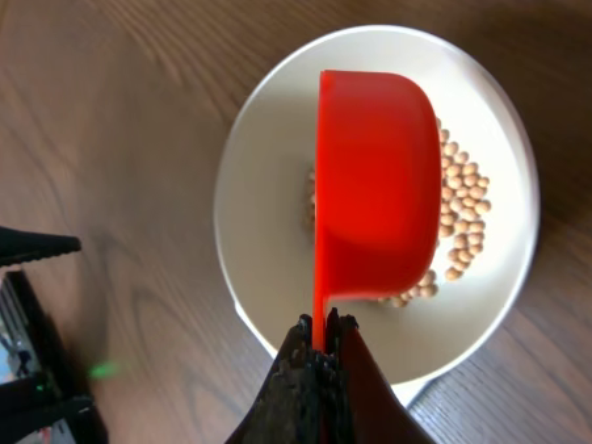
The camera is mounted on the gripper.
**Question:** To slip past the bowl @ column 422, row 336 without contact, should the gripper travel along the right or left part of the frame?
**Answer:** left

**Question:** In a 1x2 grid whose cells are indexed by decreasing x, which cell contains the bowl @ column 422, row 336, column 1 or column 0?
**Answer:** column 0

